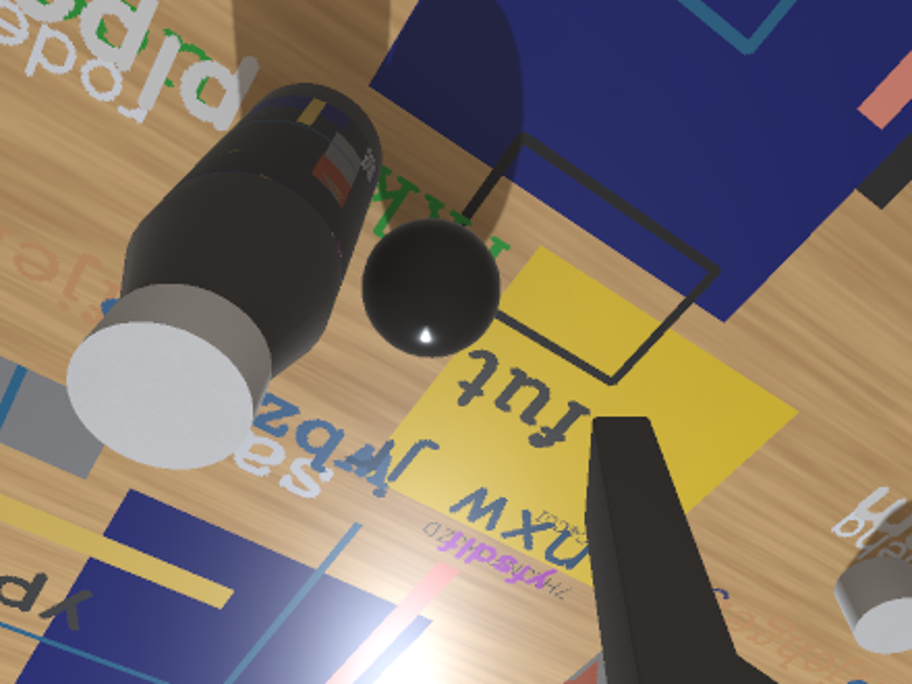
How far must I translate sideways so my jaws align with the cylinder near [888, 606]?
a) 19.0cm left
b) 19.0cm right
b) 19.0cm right
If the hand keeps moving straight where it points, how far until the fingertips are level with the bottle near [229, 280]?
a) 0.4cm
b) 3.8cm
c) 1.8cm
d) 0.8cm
b) 3.8cm
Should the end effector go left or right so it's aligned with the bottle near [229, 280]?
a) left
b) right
a) left
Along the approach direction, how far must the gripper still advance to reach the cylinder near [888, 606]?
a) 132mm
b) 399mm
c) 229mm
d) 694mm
a) 132mm
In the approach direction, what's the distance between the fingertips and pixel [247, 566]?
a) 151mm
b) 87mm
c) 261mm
a) 151mm
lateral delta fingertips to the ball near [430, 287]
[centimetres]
1.2cm right.
